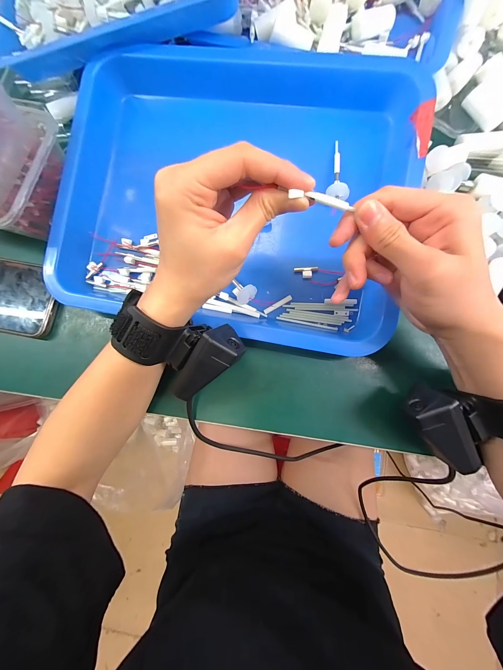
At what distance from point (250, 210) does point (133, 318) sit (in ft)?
0.338

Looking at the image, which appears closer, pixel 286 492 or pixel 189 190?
pixel 189 190

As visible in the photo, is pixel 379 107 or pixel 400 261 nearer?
pixel 400 261

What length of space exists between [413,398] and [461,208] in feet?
0.435

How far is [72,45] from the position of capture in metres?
0.242

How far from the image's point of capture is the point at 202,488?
40.1 centimetres

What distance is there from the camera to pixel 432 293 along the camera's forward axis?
0.143 metres

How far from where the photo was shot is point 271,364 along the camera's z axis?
0.246 meters

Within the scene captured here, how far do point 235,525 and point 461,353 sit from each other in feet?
1.273

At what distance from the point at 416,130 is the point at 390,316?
161 millimetres

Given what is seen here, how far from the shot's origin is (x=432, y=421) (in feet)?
0.574

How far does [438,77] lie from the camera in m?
0.243

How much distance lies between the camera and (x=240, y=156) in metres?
0.125

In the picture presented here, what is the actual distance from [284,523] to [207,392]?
11.98 inches

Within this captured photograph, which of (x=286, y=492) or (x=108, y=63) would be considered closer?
(x=108, y=63)

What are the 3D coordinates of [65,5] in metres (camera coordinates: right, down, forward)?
(-0.182, -0.322, 0.241)

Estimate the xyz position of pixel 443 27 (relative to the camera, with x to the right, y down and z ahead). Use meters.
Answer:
(0.187, -0.299, 0.240)

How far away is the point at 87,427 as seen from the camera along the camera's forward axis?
18.9cm

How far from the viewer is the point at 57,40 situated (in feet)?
0.787

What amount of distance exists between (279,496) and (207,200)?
0.450 metres

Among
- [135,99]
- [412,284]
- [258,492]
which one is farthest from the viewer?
[258,492]

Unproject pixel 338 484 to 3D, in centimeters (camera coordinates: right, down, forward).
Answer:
(13.2, 22.7, 37.5)

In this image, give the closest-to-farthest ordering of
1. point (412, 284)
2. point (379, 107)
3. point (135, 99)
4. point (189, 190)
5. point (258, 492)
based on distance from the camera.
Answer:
point (189, 190) < point (412, 284) < point (379, 107) < point (135, 99) < point (258, 492)
